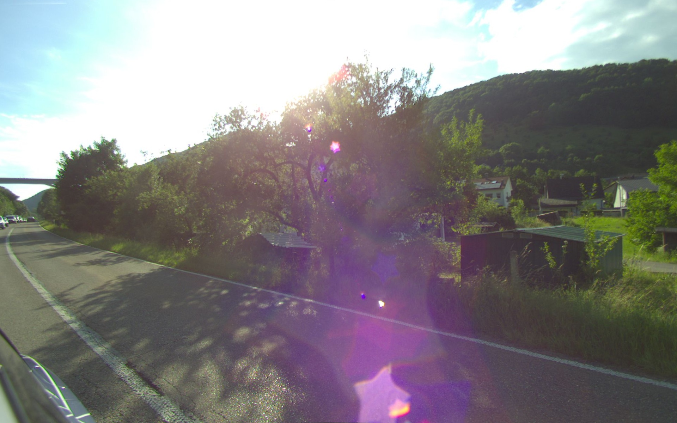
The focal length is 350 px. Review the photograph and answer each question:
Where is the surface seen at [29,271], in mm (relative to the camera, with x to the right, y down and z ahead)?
(-8309, 1633, 9610)

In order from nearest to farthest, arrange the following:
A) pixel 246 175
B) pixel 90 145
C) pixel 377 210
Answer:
pixel 377 210, pixel 246 175, pixel 90 145

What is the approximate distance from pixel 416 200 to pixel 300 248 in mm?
5393

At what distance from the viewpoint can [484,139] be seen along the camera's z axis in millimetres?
7346

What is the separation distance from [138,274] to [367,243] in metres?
5.88

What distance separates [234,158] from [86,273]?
5669mm

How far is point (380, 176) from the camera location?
8.05 m

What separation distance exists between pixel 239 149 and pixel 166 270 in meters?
5.41

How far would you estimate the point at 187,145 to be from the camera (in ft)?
48.7

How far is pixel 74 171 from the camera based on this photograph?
103 feet

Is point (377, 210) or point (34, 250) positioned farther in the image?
point (34, 250)

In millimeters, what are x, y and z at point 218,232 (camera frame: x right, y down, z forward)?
(-4456, 836, 13603)

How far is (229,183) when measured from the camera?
40.9ft

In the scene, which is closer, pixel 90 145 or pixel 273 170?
pixel 273 170

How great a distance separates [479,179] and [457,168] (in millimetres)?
506

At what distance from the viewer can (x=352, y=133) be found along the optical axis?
23.8ft

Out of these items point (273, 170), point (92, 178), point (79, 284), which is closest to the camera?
point (79, 284)

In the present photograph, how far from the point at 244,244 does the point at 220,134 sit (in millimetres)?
4086

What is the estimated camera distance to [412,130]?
308 inches

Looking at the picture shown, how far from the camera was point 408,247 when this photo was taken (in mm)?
7875

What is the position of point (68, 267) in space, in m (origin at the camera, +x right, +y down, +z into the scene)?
(-7.78, 1.63, 10.35)

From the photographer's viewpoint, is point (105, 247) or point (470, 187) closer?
point (470, 187)

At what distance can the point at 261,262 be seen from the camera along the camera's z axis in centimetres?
1128
